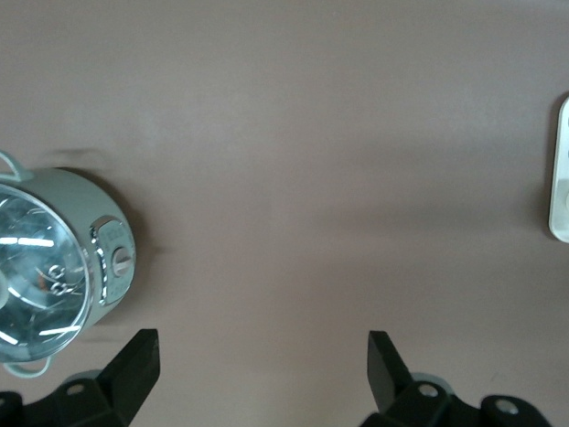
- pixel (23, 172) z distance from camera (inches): 17.1
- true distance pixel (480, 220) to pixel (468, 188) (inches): 2.1
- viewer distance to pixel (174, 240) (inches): 22.0
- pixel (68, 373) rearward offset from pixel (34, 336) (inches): 5.1
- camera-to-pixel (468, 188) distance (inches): 20.7
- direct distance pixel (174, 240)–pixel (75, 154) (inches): 7.7
